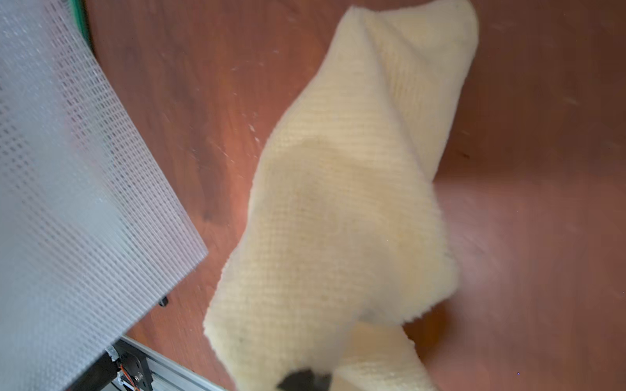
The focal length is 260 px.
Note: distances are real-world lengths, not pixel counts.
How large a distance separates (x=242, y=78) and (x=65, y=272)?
15.8 cm

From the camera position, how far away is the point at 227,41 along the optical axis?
0.551ft

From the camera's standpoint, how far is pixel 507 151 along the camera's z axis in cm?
12.5

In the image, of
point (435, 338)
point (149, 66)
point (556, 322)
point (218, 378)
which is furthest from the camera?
point (218, 378)

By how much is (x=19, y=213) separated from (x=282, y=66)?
0.163 meters

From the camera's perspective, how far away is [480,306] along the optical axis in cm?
14.8

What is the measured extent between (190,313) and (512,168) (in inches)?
11.97

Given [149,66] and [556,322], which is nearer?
[556,322]

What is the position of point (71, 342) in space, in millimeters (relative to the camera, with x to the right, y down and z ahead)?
(-157, 89, 154)

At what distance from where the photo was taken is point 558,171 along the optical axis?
0.393ft

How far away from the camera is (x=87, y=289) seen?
15.7 cm

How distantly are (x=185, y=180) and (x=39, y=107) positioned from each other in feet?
0.339

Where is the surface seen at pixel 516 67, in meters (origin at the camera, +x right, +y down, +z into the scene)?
(0.082, -0.049, 0.116)

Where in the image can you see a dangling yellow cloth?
[345, 195]

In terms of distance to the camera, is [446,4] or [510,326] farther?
[510,326]

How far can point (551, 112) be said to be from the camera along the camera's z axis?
0.116 meters

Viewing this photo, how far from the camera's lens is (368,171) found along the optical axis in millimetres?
86

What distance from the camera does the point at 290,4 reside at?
14.6 cm
